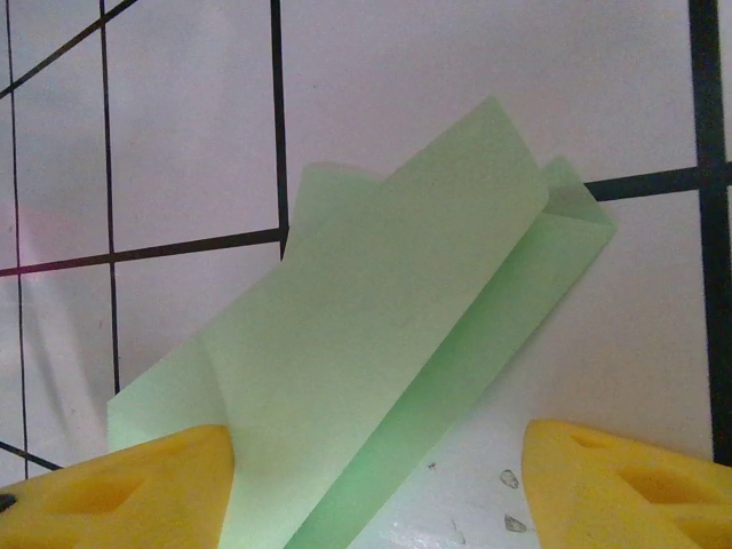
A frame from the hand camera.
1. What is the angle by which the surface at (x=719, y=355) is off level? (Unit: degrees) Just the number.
0
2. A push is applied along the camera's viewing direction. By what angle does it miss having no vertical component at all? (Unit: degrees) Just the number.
56
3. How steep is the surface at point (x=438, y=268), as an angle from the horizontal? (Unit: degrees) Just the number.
14
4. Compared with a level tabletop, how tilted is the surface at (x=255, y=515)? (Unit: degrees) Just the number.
40
